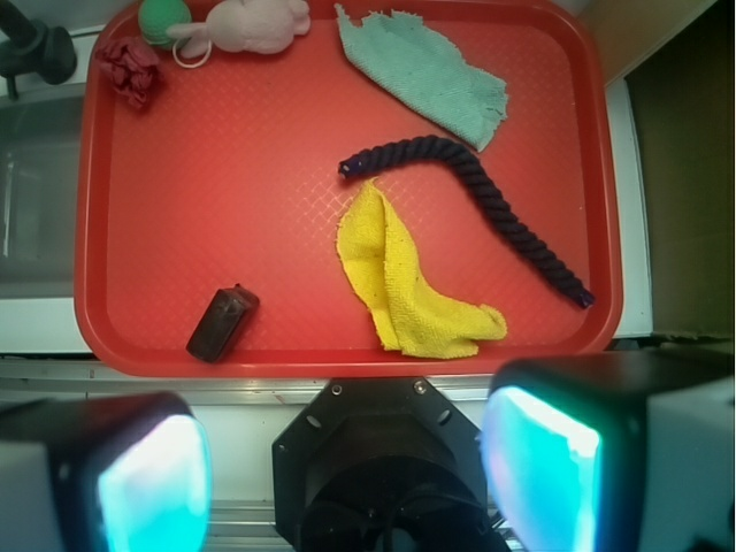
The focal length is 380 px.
<question>Need depth of the surface at (392, 133) from the camera. (Unit: mm)</question>
<answer>299 millimeters</answer>
<question>Please estimate how far the surface at (171, 101) lies from the surface at (192, 244). (Unit: mm)</question>
<answer>119 millimeters</answer>
<question>I'd like the distance from the camera to the surface at (316, 194). (Unit: mm)</question>
<answer>295 millimeters</answer>
<question>Can you tell if the surface at (171, 101) is more than 500 millimeters away from the camera?</question>
<answer>no</answer>
<question>The surface at (185, 321) is less than 500 millimeters from camera, true?</question>
<answer>yes</answer>
<question>Tell me the distance from the viewpoint to the surface at (321, 194). (Unit: mm)</question>
<answer>295 millimeters</answer>
<question>Quick one: depth of the surface at (123, 91)? (Unit: mm)</question>
<answer>279 millimeters</answer>
<question>camera to the surface at (192, 244) distance pls
(Unit: mm)</question>
<answer>289 millimeters</answer>
